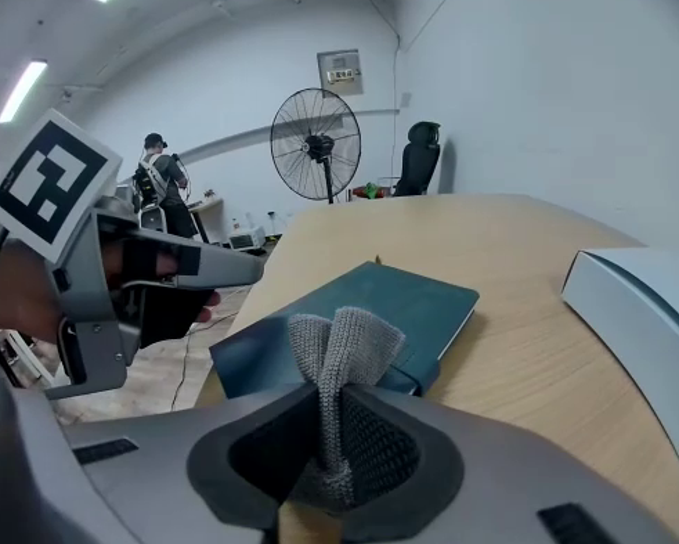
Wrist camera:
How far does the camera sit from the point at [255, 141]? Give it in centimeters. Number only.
224.2

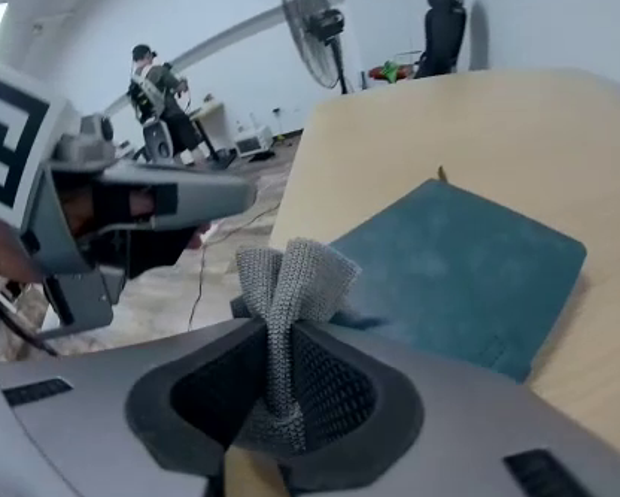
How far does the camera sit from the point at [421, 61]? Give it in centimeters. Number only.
124.5

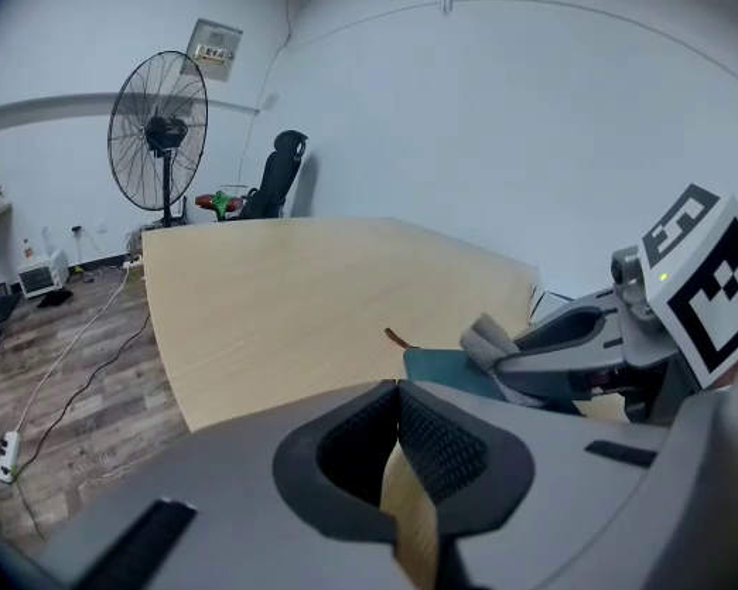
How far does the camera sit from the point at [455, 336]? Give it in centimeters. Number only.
25.6

